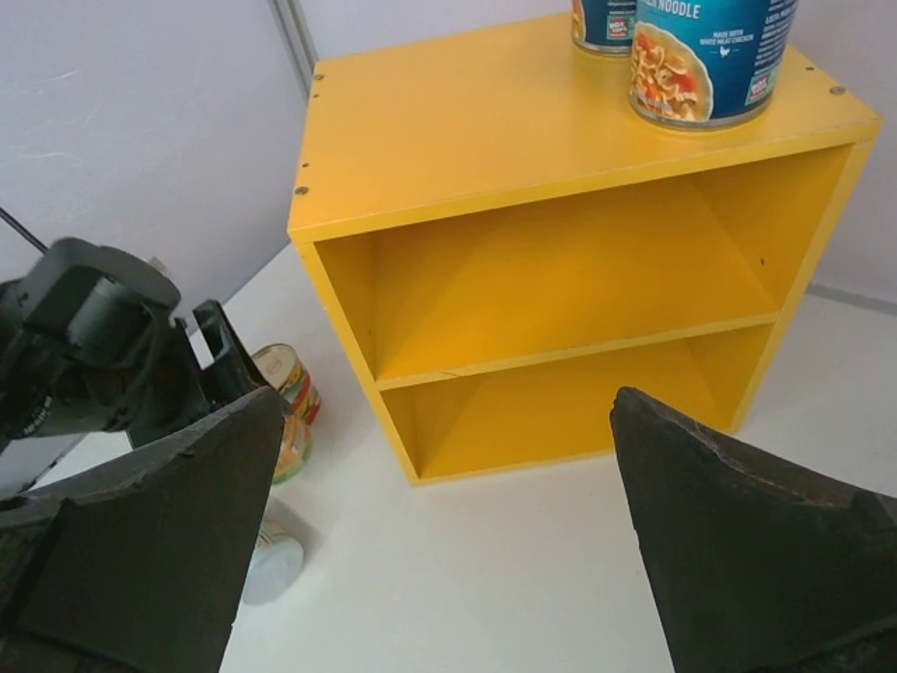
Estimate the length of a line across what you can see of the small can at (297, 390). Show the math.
Physical span ≈ 10.2 cm
Endpoints: (267, 346), (316, 417)
Span in pixels = √((316 − 267)² + (417 − 346)²) = 86 px
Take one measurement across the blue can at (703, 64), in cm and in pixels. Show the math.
Physical span ≈ 7.9 cm
Endpoints: (632, 64), (779, 64)
Span in pixels = 779 − 632 = 147 px
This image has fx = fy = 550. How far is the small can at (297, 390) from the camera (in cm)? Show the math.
Depth = focal length × physical span ÷ span in pixels = 550 × 10.2 ÷ 86 = 65.2 cm
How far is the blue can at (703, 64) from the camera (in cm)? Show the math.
Depth = focal length × physical span ÷ span in pixels = 550 × 7.9 ÷ 147 = 29.6 cm
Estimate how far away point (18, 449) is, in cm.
68.7
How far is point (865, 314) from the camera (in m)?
0.635
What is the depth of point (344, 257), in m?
0.412
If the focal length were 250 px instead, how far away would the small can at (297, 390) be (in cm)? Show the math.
Depth = focal length × physical span ÷ span in pixels = 250 × 10.2 ÷ 86 = 29.7 cm
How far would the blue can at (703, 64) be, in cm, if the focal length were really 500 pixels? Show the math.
Depth = focal length × physical span ÷ span in pixels = 500 × 7.9 ÷ 147 = 26.9 cm
